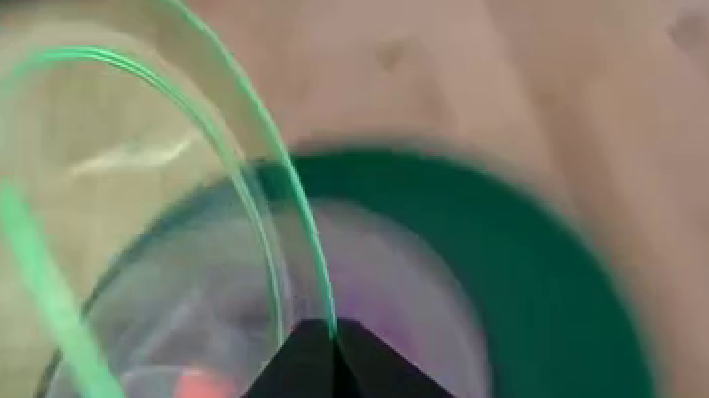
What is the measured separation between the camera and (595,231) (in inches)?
13.16

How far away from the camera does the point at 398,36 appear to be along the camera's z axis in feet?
1.457

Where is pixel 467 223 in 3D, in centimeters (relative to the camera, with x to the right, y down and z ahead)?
(4.9, 1.2, 29.5)

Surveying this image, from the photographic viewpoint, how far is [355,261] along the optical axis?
276 millimetres

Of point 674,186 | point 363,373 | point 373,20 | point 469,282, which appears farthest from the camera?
point 373,20

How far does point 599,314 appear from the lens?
24.8 cm

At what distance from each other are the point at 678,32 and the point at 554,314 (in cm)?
22.8

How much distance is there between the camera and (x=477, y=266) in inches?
11.36

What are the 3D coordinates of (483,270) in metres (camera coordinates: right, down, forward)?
(0.055, 0.032, 0.287)

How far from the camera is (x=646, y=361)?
0.231 metres

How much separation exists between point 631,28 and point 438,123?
130mm

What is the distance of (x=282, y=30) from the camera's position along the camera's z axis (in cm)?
47.0

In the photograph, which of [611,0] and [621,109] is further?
[611,0]

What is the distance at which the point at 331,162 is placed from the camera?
0.319 meters

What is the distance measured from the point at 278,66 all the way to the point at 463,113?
135 millimetres

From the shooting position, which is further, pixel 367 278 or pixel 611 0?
pixel 611 0

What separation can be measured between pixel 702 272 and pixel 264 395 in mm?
294

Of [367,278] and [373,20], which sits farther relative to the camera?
[373,20]

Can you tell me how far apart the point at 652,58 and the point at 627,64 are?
14 millimetres

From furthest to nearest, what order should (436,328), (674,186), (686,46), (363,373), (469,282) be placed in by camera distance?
1. (686,46)
2. (674,186)
3. (469,282)
4. (436,328)
5. (363,373)

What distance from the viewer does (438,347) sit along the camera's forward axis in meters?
0.246

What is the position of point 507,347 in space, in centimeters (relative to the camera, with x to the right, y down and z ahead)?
(6.3, 6.2, 27.2)

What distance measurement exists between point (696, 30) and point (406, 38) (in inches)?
6.58
